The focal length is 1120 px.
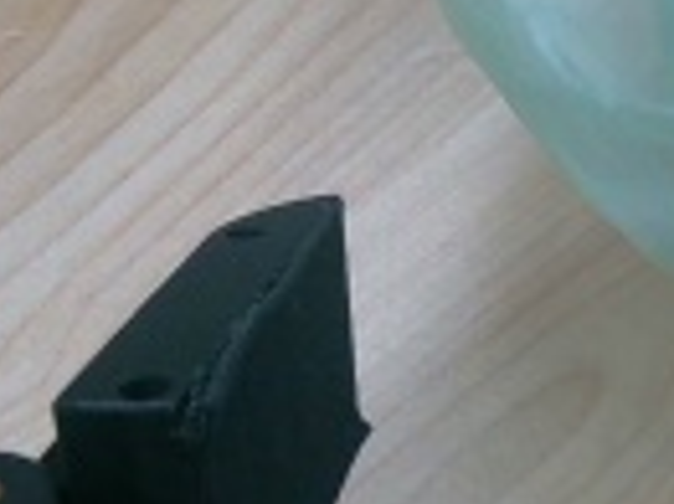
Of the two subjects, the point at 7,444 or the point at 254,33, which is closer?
the point at 7,444

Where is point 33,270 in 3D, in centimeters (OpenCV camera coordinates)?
(-4.5, 0.3, 18.8)

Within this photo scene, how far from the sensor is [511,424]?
0.158 meters

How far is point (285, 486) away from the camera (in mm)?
91

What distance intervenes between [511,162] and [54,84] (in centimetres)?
8.1

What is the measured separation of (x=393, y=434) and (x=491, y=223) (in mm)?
38

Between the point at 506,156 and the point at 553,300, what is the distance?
0.029m

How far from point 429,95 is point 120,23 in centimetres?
5.9

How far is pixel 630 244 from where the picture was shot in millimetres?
171

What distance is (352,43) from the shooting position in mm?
204

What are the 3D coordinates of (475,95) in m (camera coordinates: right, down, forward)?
(0.024, -0.027, 0.193)

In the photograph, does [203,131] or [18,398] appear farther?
[203,131]

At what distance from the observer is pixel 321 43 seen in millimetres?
205

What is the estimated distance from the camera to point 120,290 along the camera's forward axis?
0.602ft

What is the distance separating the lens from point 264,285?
92mm

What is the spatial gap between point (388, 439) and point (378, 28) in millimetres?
80

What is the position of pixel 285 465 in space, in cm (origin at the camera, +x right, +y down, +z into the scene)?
(-0.4, 1.7, 9.1)

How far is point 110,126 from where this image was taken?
0.202 meters

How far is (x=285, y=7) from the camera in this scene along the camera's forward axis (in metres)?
0.212
